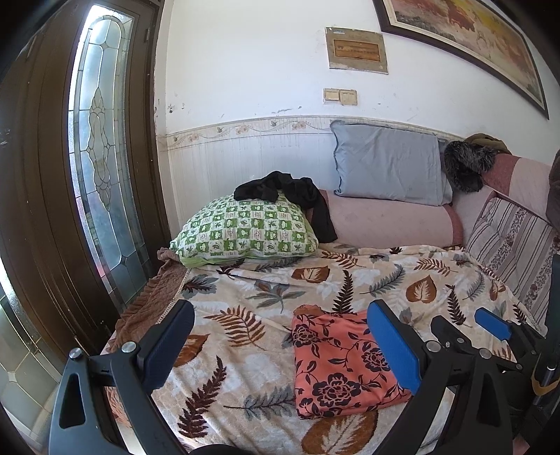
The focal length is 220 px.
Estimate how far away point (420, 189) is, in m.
0.862
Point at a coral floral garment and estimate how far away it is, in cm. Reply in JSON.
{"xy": [343, 372], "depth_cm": 32.7}
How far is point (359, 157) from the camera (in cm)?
88.5
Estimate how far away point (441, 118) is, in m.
0.806
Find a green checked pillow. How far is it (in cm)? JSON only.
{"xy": [228, 229], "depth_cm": 72.5}
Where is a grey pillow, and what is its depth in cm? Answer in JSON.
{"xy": [380, 161], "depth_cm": 87.1}
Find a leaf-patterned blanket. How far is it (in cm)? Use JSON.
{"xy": [228, 389], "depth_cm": 34.2}
